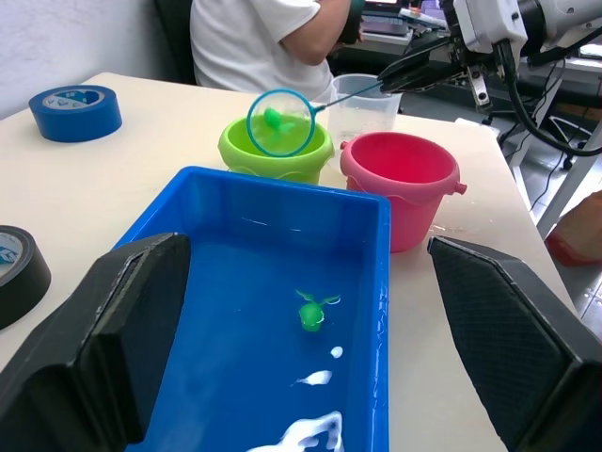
Does the spot at pixel <39, 343> appear deeper in the image than the spot at pixel <167, 275>?
No.
The spot at pixel <317, 255>: how much farther than the spot at pixel <469, 284> (cm)? Reply in plain English.
Relative to the camera, the spot at pixel <317, 255> is deeper than the spot at pixel <469, 284> by 26.8 cm.
How far from the camera would you say the spot at pixel <22, 18> is (cm)? Reply in plain English.
From where the picture was taken, the spot at pixel <22, 18> is about 63.9 cm away.
